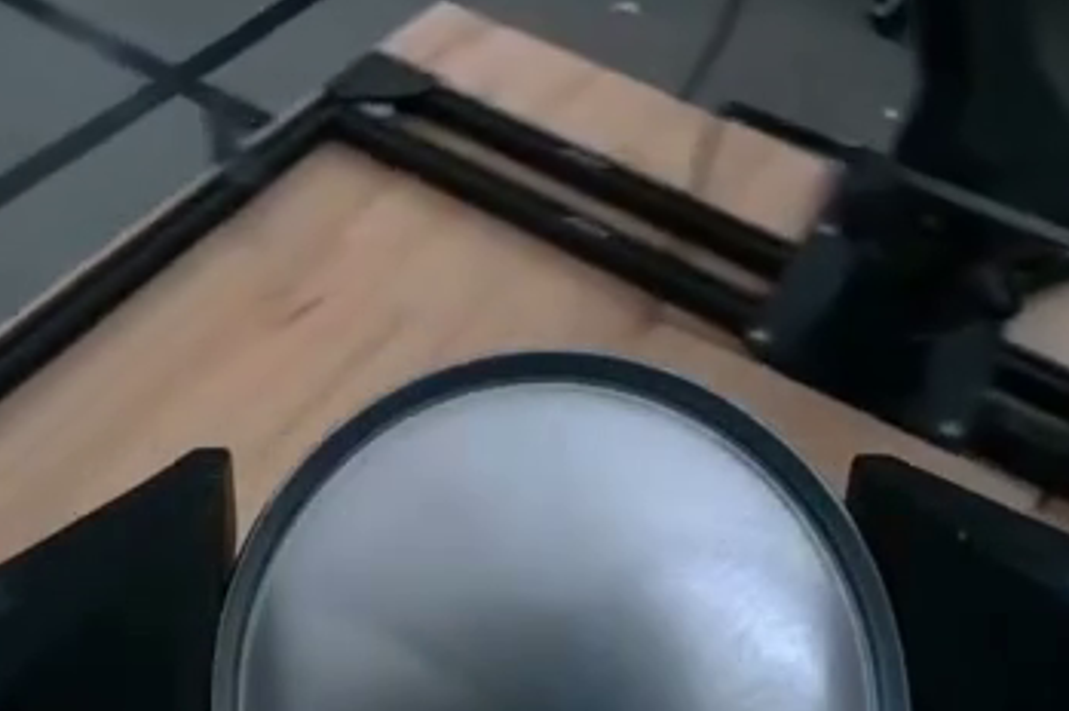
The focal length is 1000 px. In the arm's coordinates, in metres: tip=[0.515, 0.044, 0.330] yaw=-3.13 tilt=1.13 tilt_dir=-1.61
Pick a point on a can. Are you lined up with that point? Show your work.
Can: at (555, 623)
Spot straight below the gripper: (567, 514)
Gap right in the image ≈ -0.002 m
Gap up in the image ≈ -0.014 m
Image right, in the arm's axes = (cos(yaw), sin(yaw)) = (cos(-3.13), sin(-3.13)) = (-1.000, -0.012)
Image up, in the arm's axes = (-sin(yaw), cos(yaw)) = (0.012, -1.000)
Move = gap right × image right + gap up × image up = -0.002 × (-1.000, -0.012) + (-0.014) × (0.012, -1.000) = (0.002, 0.014) m
Goal = tip + move = (0.515, 0.044) + (0.002, 0.014) = (0.517, 0.058) m
Length of the move = √(0.002² + 0.014²) = 0.014 m
Lined up (within 0.02 m)? 0.014 < 0.02, so yes
